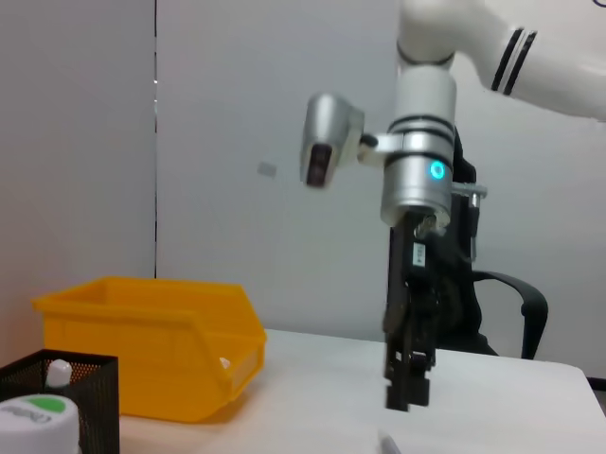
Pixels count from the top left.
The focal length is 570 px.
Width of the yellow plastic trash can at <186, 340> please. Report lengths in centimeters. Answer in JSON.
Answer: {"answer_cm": 23.6}
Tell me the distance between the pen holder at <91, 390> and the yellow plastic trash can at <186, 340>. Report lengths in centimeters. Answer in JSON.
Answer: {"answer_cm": 14.8}
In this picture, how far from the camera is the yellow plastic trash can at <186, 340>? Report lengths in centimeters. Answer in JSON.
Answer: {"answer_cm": 57.0}
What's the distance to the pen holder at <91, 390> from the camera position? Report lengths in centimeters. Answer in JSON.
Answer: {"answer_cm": 42.9}
